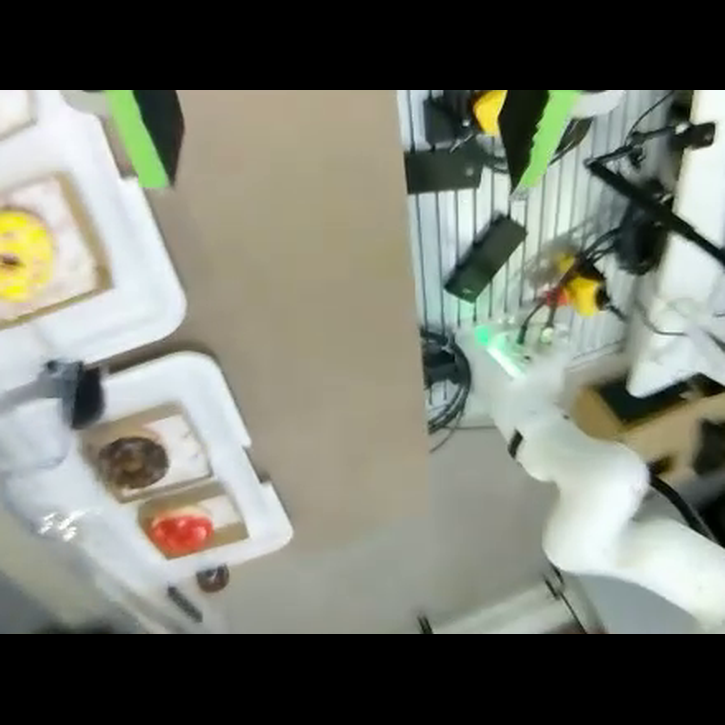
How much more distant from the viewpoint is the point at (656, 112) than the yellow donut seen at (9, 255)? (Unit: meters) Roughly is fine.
0.33
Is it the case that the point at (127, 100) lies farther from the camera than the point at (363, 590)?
Nope
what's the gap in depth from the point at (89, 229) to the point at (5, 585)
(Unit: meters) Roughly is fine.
1.71
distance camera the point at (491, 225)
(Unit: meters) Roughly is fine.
0.87
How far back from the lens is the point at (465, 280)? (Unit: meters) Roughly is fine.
0.91
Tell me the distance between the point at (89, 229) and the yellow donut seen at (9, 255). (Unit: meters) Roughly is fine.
0.08
